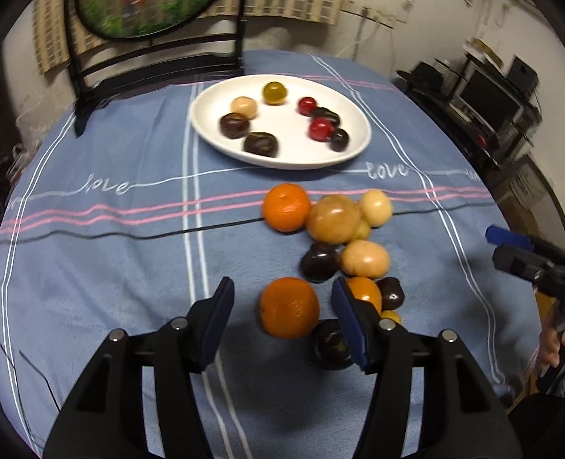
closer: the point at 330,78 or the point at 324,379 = The point at 324,379.
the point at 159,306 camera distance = 16 cm.
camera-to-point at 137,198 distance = 21 cm.
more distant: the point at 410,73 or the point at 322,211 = The point at 410,73.
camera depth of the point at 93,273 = 15 cm.
